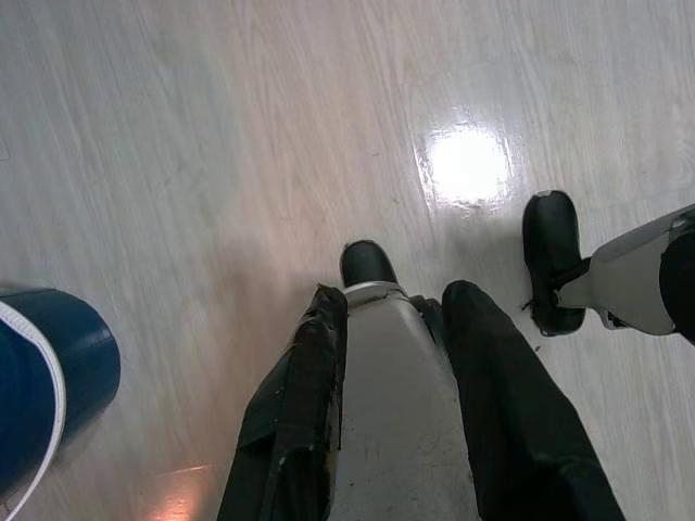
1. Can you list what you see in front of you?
Blue bucket-like container, robot feet, gripper jaws, floor
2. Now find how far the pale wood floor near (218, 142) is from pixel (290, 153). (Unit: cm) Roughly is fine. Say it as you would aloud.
ten centimetres
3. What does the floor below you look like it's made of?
Wood or wood-look laminate
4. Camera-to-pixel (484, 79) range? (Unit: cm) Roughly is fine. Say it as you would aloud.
fifty-eight centimetres
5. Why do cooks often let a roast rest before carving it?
Resting lets the juices settle back into the meat, so less runs out when it is cut.
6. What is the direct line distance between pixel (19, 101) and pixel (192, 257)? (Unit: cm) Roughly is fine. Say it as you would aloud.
thirty-one centimetres
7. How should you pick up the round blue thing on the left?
Grip its rim gently and keep it upright
